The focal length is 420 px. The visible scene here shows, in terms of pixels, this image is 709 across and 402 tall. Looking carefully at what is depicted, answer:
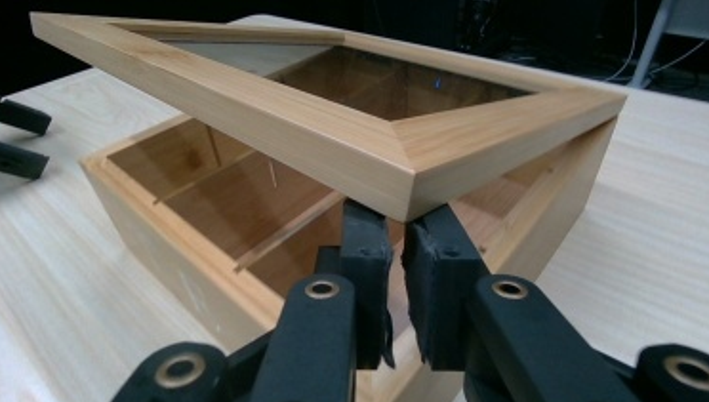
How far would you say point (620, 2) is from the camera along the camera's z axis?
1876 mm

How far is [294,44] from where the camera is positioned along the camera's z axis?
32.4 cm

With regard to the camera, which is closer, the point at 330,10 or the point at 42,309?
the point at 42,309

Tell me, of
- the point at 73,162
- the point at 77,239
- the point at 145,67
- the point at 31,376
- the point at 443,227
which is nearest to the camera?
the point at 443,227

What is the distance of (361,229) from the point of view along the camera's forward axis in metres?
0.084

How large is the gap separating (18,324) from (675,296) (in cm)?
38.4

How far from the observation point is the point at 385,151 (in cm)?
8.8

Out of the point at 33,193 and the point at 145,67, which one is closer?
the point at 145,67

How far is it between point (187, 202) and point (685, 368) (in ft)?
0.699

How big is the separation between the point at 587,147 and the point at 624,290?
0.285ft

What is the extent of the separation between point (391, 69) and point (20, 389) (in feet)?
1.011

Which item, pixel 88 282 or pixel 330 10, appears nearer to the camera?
pixel 88 282

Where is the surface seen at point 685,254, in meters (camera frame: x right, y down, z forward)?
(0.205, 0.033, 0.255)

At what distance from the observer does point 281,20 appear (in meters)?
0.712

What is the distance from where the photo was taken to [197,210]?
22.7 centimetres

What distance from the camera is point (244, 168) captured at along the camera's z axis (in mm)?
242

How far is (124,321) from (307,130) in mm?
212

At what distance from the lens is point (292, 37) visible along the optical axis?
0.325 meters

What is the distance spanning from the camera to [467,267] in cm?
7.2

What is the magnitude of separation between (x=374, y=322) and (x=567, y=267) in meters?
0.217

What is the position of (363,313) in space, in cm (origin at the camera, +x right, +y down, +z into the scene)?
(0.2, 2.1, 7.7)

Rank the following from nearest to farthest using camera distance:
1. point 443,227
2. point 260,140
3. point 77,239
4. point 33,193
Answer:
1. point 443,227
2. point 260,140
3. point 77,239
4. point 33,193

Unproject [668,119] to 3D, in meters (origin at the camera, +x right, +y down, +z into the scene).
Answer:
(0.291, -0.076, 0.379)
